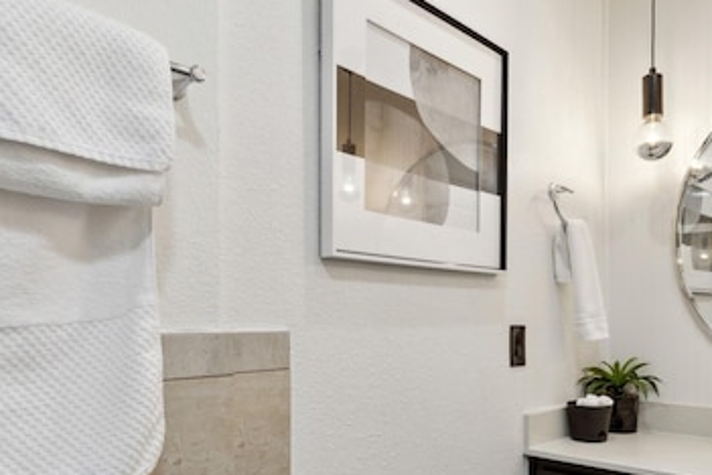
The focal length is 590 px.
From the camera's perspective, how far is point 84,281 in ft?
2.98

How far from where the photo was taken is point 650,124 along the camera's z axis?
188 cm

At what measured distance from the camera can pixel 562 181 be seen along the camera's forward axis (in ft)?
6.50

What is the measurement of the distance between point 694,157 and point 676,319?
57 cm

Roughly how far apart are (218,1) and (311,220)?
0.42 metres

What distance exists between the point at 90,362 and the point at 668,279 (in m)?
1.84

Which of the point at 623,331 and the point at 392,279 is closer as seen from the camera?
the point at 392,279

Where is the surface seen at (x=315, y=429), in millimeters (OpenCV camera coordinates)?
(-80, 401, 1210)

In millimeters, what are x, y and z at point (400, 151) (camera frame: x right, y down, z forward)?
(116, -199, 1440)

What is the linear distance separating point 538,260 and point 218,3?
46.1 inches

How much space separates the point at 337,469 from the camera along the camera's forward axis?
1239 millimetres

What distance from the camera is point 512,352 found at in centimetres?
171

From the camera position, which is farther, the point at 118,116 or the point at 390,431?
the point at 390,431

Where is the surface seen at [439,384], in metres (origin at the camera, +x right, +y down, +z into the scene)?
(0.22, 0.38, 1.48)

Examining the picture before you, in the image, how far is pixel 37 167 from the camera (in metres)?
0.83

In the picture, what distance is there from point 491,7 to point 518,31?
14 cm

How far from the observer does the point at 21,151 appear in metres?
0.83

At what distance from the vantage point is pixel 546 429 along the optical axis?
1.79 meters

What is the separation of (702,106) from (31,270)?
6.68ft

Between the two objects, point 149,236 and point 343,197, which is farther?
point 343,197

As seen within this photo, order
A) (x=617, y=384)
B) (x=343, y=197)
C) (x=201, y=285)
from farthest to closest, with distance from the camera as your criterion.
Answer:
(x=617, y=384) → (x=343, y=197) → (x=201, y=285)

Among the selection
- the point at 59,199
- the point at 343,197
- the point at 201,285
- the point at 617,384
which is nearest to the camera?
the point at 59,199

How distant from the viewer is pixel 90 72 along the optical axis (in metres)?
0.90
